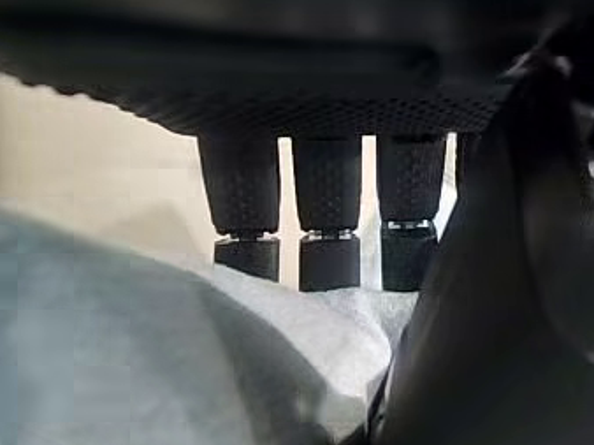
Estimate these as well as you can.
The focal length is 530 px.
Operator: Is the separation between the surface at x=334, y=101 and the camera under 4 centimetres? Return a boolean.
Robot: false
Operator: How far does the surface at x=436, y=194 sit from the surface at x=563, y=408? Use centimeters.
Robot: 8.2 centimetres
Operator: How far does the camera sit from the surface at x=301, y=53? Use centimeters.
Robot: 6.7 centimetres
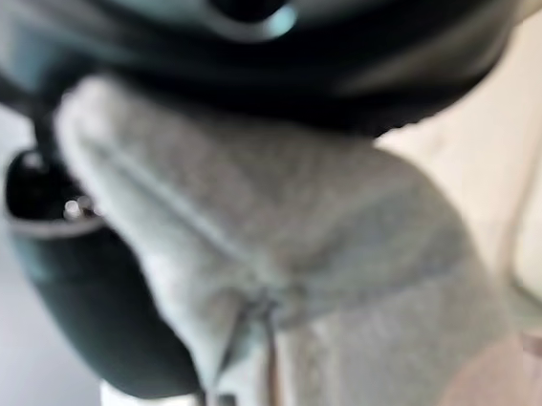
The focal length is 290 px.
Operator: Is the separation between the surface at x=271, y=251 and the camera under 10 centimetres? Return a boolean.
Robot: true
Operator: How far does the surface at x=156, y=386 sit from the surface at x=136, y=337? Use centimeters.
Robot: 1.7 centimetres
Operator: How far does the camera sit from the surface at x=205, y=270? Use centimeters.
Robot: 6.3 centimetres
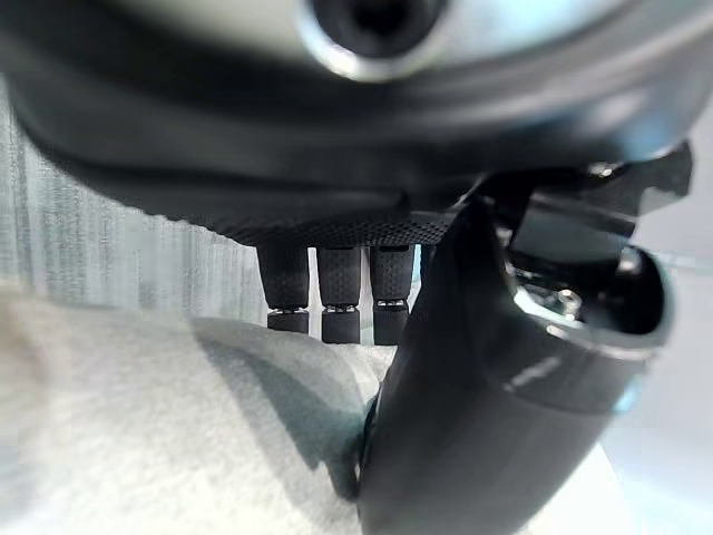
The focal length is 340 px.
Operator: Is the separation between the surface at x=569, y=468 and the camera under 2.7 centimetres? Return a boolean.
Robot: false
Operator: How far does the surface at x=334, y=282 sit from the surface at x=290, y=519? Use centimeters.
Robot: 8.4 centimetres
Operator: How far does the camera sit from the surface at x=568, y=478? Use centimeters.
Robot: 6.7 centimetres
